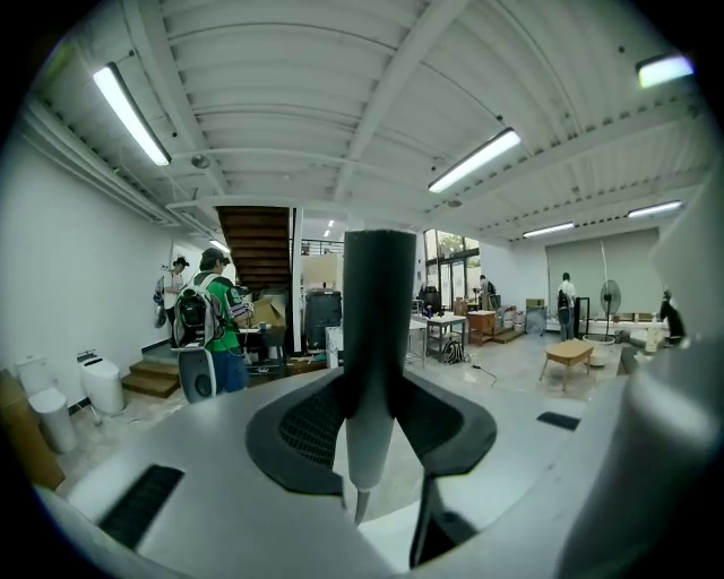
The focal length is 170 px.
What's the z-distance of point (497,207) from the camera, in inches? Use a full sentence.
The range from the camera to point (497,207) is 105.6 in.

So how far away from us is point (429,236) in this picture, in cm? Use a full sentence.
Point (429,236) appears at a camera distance of 612.2 cm.

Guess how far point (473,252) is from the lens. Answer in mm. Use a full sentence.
The distance between the lens and point (473,252) is 5183 mm.

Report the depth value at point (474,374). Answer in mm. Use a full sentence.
Point (474,374) appears at a camera distance of 2235 mm.

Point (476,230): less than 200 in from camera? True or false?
True

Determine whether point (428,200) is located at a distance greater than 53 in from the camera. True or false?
True

